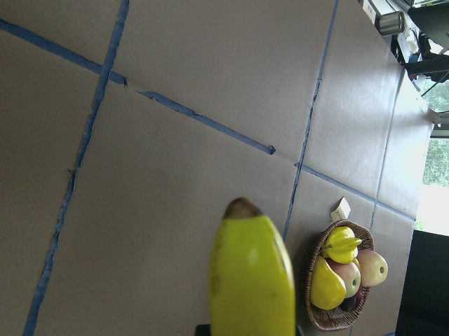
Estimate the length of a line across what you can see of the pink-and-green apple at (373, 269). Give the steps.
Actual span ≈ 7.4 cm
Opposite edges: (370, 250), (376, 284)
Span in pixels = sqrt((376 - 370)^2 + (284 - 250)^2) = 35 px
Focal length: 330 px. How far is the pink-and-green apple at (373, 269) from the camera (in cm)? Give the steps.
Depth = focal length * actual span / span in pixels = 330 * 7.4 / 35 = 69.8 cm
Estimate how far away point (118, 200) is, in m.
0.366
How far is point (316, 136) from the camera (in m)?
0.651
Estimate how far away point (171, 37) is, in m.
0.395
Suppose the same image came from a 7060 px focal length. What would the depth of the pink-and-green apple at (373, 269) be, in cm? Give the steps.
Depth = focal length * actual span / span in pixels = 7060 * 7.4 / 35 = 1492.7 cm
